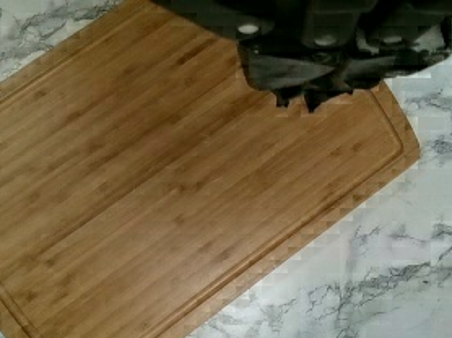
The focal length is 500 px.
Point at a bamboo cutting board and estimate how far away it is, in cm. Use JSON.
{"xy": [160, 195], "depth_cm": 46.2}
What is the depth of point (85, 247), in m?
0.46
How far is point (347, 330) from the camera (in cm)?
46.5
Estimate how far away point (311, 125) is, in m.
0.47
